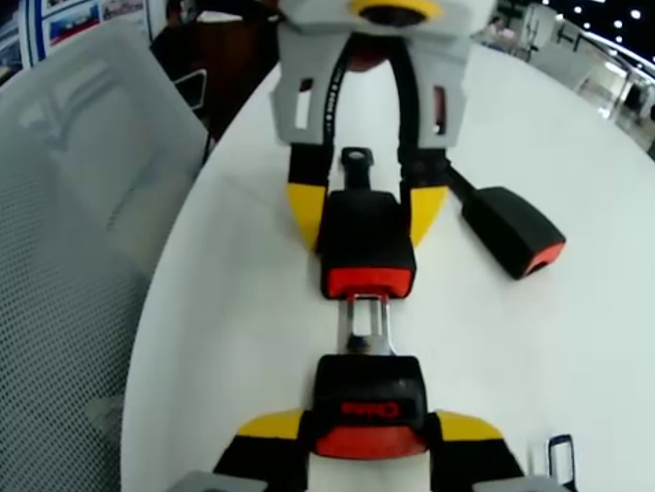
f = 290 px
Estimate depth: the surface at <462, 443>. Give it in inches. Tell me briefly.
I'd say 2.6 inches.

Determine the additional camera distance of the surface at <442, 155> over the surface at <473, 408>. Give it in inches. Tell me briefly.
1.1 inches, approximately.

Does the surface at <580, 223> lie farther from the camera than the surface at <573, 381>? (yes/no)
Yes

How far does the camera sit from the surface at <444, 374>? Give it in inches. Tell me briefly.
5.1 inches.

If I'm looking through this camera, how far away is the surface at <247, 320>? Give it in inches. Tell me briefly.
It's roughly 6.1 inches from the lens.

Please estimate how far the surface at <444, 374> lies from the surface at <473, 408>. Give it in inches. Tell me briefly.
Close to 1.0 inches.

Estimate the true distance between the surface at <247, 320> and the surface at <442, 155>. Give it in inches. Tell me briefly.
Around 5.5 inches, point to point.

